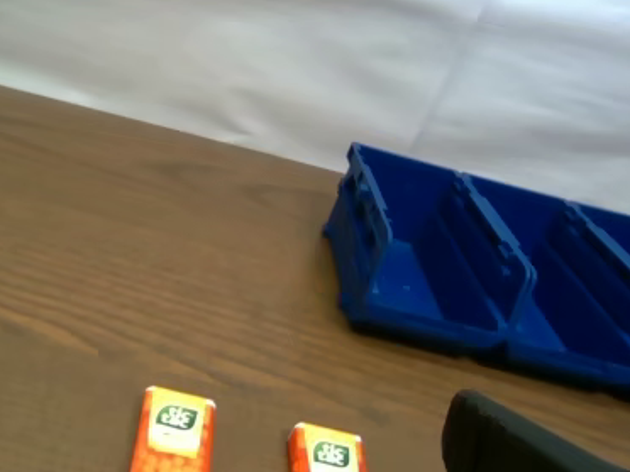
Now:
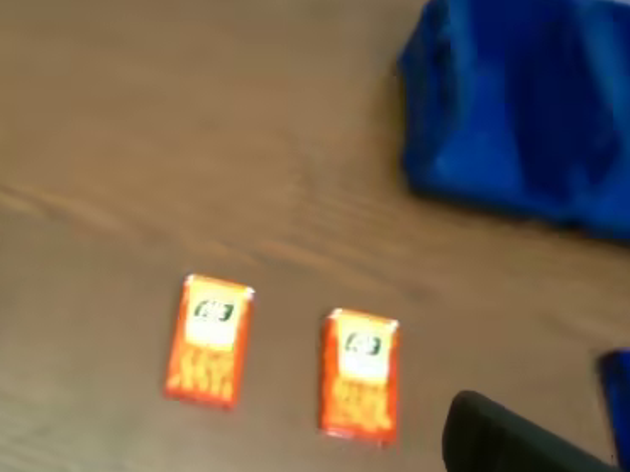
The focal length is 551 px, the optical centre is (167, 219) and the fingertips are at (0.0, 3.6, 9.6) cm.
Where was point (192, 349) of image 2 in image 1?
[155, 457]
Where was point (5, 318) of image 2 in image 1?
out of view
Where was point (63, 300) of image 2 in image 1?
[17, 409]
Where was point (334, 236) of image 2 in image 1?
[288, 361]
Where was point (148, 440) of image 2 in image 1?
out of view
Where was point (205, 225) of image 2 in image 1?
[162, 346]
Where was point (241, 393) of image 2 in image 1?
out of view
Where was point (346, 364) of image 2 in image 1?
out of view
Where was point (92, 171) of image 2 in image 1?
[49, 296]
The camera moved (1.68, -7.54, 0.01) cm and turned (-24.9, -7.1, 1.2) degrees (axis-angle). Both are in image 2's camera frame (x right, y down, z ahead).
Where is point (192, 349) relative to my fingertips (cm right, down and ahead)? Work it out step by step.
Same point in image 1: (155, 457)
Lens distortion: small
With the camera's turn undone = (155, 457) rotated by (24.9, 7.1, -1.2) degrees = (225, 204)
Parallax in y = 204 - 349 = -145 px
Pixels from centre = 204 - 219 = -15 px
Depth = (focal length * move down - pixels from centre * move ahead) / parallax = (551 * (-7.54) - (-15) * 0.01) / (-145) = (-4154.54 - (-0.15)) / (-145) = -4154.39 / (-145) = 28.7 cm
Right of the camera = (x - centre x) * depth / focal length = (192 - 167) * 28.7 / 551 = 1.3 cm
Down from the camera = (y - centre y) * depth / focal length = (349 - 219) * 28.7 / 551 = 6.8 cm
Offset = (right, down, depth) - fingertips = (1.3, 6.8, 28.7) - (0.0, 3.6, 9.6) = (1.3, 3.2, 19.1) cm
Is that point where the fingertips would close? no
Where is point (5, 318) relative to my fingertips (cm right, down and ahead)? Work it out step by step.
Same point in image 1: out of view, so can't triangulate
Depth ≈ 29.4 cm
Right of the camera = (x - centre x) * depth / focal length = (5 - 167) * 29.4 / 551 = -8.6 cm
Down from the camera = (y - centre y) * depth / focal length = (318 - 219) * 29.4 / 551 = 5.3 cm
Offset = (right, down, depth) - fingertips = (-8.6, 5.3, 29.4) - (0.0, 3.6, 9.6) = (-8.6, 1.7, 19.8) cm
Is that point where the fingertips would close? no
